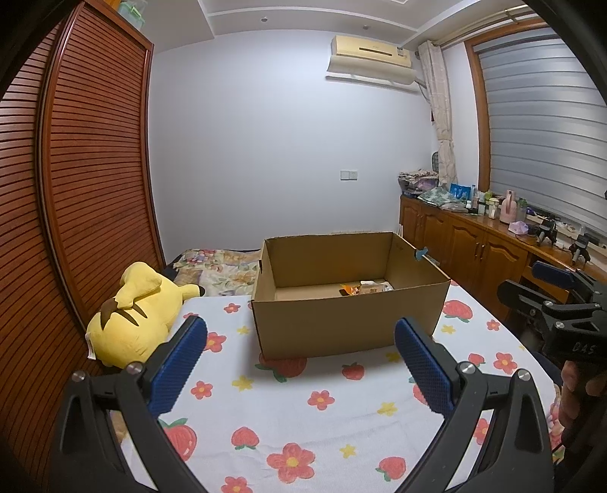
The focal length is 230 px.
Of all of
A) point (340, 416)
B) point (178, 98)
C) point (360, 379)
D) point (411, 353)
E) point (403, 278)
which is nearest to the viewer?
point (411, 353)

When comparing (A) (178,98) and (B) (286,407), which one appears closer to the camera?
(B) (286,407)

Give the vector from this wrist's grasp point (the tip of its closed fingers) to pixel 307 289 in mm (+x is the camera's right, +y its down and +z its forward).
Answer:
(14, 51, 403)

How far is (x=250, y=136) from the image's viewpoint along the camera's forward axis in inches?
73.39

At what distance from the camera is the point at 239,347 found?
14.42 inches

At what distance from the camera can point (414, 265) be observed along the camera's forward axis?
431mm

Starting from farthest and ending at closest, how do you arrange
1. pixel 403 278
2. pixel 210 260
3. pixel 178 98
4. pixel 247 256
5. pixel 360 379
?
pixel 178 98, pixel 247 256, pixel 210 260, pixel 403 278, pixel 360 379

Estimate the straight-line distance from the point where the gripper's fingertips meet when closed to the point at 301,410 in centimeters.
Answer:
21.2

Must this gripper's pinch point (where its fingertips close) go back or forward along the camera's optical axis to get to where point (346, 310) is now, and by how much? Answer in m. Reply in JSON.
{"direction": "forward", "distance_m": 0.170}

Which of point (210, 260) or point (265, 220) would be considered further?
point (265, 220)

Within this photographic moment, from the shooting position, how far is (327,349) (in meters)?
0.333

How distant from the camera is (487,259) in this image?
3.800ft

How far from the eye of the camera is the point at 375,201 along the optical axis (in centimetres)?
224.3

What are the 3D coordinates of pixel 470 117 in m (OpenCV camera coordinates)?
(1.486, -1.181, 1.370)

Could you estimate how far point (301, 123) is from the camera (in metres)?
1.875

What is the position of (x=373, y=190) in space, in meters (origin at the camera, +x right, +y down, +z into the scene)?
(0.717, -0.620, 2.192)

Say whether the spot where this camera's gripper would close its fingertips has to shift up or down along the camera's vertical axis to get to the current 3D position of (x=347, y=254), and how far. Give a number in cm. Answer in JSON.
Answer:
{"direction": "up", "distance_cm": 3.0}

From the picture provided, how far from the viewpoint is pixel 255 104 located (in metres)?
1.751

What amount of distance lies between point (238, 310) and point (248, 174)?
5.821 ft

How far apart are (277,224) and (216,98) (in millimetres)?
1368

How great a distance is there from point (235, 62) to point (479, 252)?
253.4 cm

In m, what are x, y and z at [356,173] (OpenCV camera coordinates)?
(0.532, -0.756, 2.115)

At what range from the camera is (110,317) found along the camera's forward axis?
1.427ft

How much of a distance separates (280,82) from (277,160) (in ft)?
2.512

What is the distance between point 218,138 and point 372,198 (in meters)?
1.583

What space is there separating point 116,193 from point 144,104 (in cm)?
53.3
